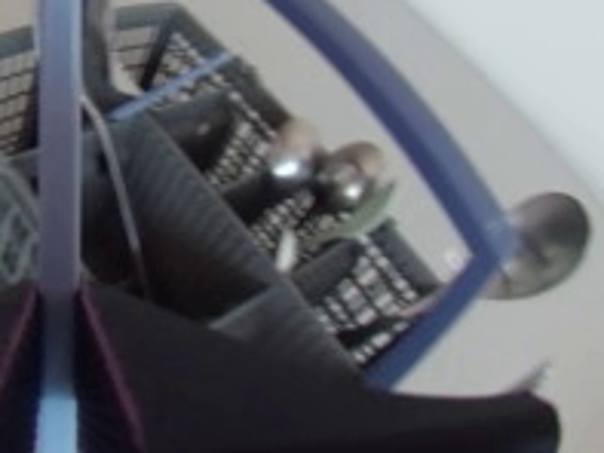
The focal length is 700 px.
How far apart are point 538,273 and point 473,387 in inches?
7.60

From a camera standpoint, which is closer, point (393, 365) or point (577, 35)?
point (393, 365)

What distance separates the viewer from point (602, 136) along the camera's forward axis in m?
0.70

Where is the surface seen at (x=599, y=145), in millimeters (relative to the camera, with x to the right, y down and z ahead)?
(329, -71, 708)

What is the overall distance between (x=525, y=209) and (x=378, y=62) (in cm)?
12.1

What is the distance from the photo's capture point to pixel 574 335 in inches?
22.09

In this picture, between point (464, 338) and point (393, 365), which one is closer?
point (393, 365)

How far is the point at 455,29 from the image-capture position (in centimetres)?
76.4

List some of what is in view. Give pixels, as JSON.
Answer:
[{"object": "blue utensil", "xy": [56, 26]}]

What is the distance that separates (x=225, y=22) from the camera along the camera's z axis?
1.927ft

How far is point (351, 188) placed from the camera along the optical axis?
0.34 metres

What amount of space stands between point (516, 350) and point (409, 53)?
1.093 feet

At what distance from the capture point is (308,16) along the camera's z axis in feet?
0.73

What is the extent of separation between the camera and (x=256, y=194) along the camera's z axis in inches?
13.08

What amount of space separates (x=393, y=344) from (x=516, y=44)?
0.56 metres

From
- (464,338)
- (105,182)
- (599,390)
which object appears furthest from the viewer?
(599,390)

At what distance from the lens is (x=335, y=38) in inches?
8.68

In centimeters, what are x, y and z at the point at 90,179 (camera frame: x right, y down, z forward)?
(-9.8, -2.2, 31.2)
